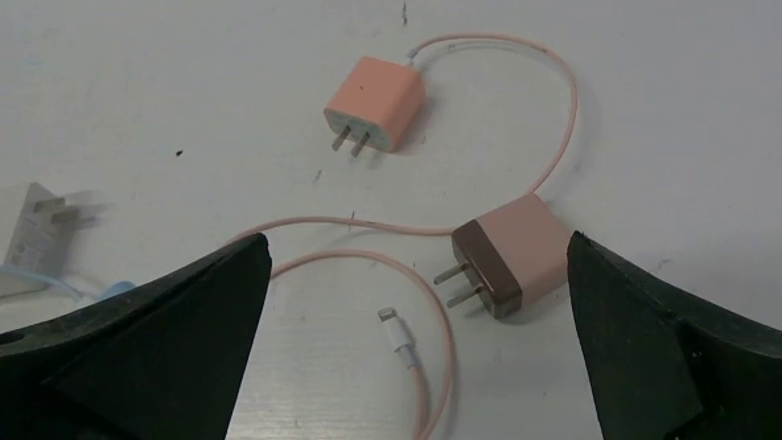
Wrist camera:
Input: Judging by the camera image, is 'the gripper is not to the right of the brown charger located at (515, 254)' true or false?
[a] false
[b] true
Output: [b] true
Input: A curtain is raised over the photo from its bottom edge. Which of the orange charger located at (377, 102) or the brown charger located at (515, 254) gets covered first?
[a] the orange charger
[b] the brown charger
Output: [b] the brown charger
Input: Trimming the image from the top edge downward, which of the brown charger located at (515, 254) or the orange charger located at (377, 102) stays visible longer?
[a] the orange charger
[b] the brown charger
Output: [b] the brown charger
